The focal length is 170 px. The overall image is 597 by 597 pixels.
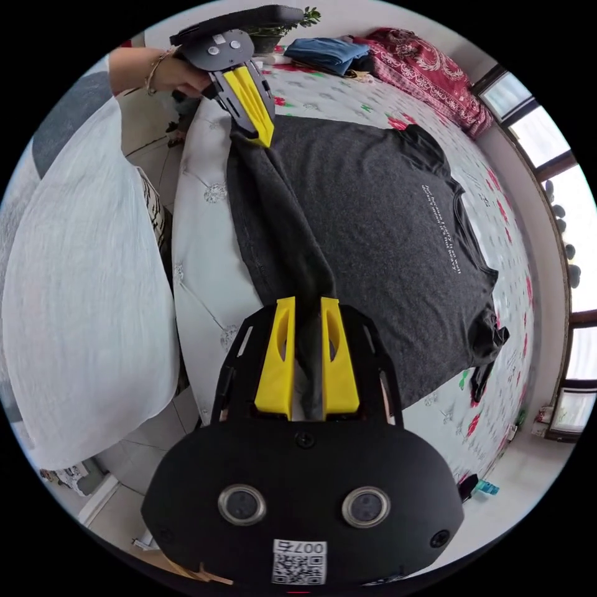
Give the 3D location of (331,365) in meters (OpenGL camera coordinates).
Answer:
(0.014, -0.026, -0.074)

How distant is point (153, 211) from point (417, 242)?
38.6 cm

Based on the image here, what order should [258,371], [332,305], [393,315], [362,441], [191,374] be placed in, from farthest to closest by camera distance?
[393,315]
[191,374]
[332,305]
[258,371]
[362,441]

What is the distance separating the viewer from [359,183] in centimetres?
21.3

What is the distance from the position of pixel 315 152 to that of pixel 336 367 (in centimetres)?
29.4

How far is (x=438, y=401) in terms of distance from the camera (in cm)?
22.3

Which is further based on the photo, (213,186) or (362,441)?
(213,186)

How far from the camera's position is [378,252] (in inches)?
8.17

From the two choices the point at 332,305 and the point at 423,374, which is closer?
the point at 332,305

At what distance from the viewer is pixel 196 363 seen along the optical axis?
164mm

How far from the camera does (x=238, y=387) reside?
65 millimetres

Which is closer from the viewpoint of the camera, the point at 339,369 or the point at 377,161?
the point at 339,369

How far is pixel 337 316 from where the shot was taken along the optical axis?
0.323ft

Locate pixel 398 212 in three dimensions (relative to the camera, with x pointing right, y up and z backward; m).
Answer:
(0.154, 0.144, -0.222)

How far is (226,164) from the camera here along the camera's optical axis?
0.181 meters

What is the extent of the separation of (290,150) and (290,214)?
0.444 feet

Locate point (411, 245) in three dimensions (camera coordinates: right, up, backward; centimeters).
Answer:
(16.9, 9.1, -22.1)

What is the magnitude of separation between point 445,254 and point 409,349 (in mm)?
191

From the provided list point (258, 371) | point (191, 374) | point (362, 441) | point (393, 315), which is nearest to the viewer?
point (362, 441)

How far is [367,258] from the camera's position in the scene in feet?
0.668

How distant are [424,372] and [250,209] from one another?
32.4 centimetres

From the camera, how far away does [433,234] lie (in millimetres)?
237

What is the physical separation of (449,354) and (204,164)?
1.574 feet
